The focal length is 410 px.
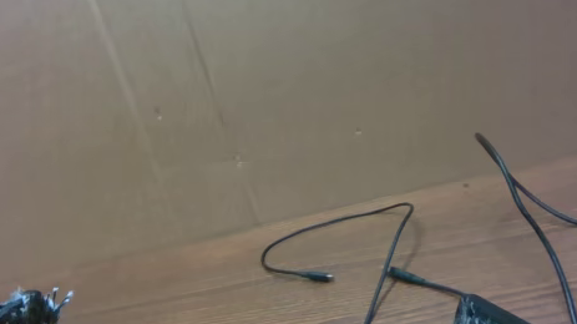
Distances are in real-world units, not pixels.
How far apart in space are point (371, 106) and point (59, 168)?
21.19 inches

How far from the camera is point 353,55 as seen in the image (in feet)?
1.895

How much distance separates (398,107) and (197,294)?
0.383 meters

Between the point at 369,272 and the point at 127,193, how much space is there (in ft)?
1.426

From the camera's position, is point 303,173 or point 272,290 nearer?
point 272,290

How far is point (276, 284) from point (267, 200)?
186 millimetres

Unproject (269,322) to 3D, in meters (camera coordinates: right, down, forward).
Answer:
(-0.021, 0.174, 0.436)

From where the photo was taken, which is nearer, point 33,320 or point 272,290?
point 33,320

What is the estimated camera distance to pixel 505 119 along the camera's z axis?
1.921 feet

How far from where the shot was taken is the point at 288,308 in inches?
17.65

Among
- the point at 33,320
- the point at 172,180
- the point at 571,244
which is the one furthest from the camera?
the point at 172,180

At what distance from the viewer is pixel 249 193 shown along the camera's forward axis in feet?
2.165

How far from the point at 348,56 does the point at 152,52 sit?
0.958 ft

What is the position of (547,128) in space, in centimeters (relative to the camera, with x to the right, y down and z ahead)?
(35.8, -4.6, 58.4)

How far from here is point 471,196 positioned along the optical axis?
56.3cm

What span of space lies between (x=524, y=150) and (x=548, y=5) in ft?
0.628

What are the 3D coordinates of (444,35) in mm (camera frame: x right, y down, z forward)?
(208, -170, 558)

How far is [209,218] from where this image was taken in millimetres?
682

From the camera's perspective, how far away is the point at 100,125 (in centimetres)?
64.8

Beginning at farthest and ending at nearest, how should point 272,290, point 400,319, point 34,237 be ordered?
point 34,237 → point 272,290 → point 400,319

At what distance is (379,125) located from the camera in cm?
60.5

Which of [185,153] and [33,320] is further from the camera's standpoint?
[185,153]

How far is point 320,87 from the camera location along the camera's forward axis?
0.596m
